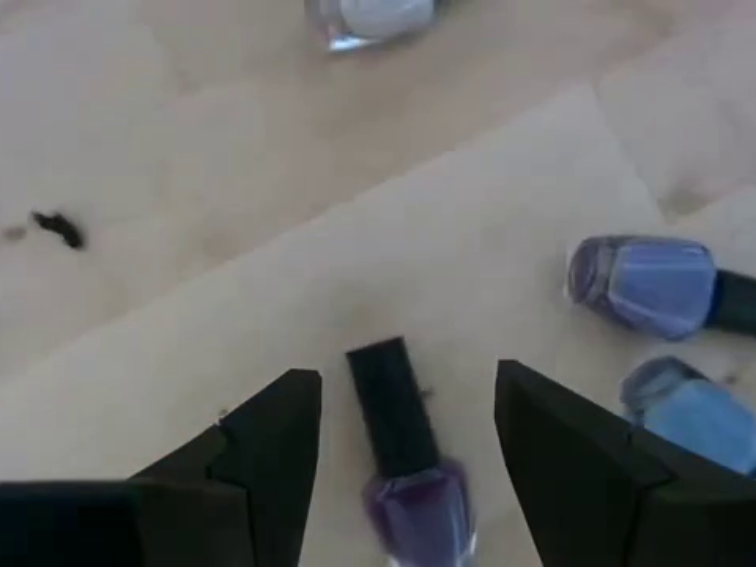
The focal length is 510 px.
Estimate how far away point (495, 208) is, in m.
0.144
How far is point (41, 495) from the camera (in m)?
0.036
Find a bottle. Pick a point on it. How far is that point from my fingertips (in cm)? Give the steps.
Where the fingertips would meet: at (405, 378), depth ≈ 11.0 cm
Bottle: at (646, 281), depth ≈ 12.7 cm
Ahead = object depth − fingertip depth = 12.7 − 11.0 = 1.7 cm
Right of the fingertips ≈ 6.2 cm
Down from the fingertips ≈ -2.1 cm
Distance = √(ahead² + right² + down²) = √(1.7² + 6.2² + (-2.1)²) = 6.8 cm
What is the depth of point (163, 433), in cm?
13.6
